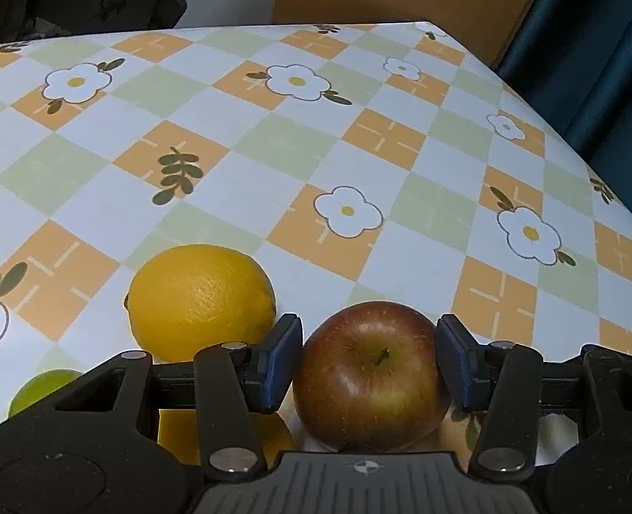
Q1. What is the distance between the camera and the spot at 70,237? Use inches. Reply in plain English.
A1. Along the camera's viewing axis, the spot at 70,237 is 8.7 inches out.

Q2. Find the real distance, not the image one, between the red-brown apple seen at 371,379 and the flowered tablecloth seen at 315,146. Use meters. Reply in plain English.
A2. The direct distance between the red-brown apple seen at 371,379 and the flowered tablecloth seen at 315,146 works out to 0.215 meters.

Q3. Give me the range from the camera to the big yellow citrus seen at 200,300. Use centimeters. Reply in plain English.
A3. From where the picture was taken, the big yellow citrus seen at 200,300 is about 16.3 centimeters away.

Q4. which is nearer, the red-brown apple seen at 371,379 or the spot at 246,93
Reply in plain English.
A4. In the depth comparison of the red-brown apple seen at 371,379 and the spot at 246,93, the closer one is the red-brown apple seen at 371,379.

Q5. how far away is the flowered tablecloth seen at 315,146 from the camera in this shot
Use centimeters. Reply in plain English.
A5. The depth of the flowered tablecloth seen at 315,146 is 31.3 centimeters.

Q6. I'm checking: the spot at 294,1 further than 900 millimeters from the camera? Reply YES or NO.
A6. NO

